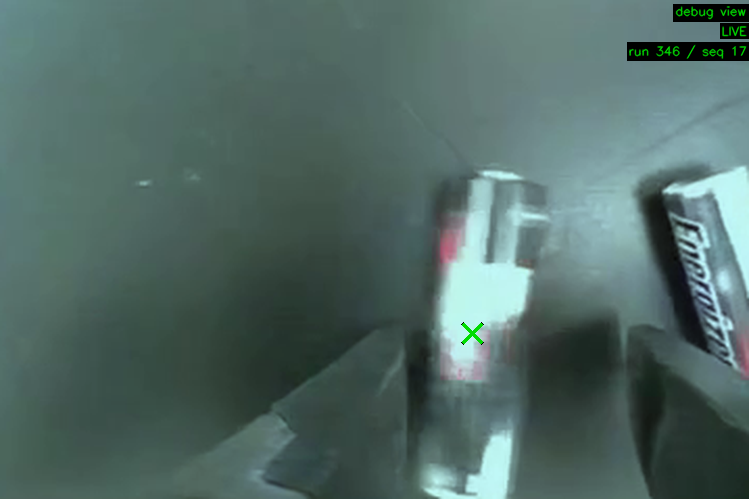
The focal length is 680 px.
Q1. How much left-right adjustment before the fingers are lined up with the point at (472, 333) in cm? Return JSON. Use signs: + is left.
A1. {"left_cm": 0.6}

